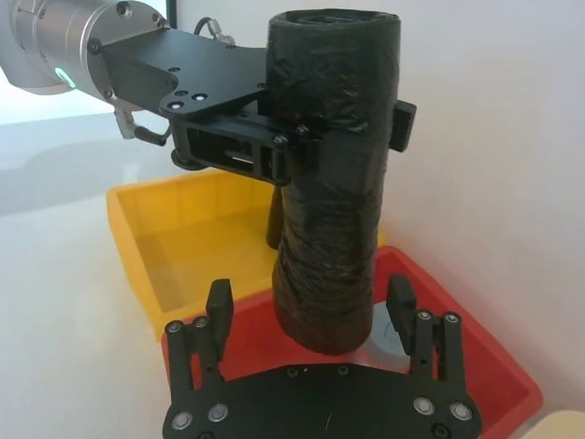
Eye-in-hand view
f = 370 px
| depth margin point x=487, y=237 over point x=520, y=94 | 5.0 centimeters |
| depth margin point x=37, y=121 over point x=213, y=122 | 44.3 centimeters |
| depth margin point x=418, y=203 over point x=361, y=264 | 21.7 centimeters |
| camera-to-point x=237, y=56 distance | 16.4 centimeters |
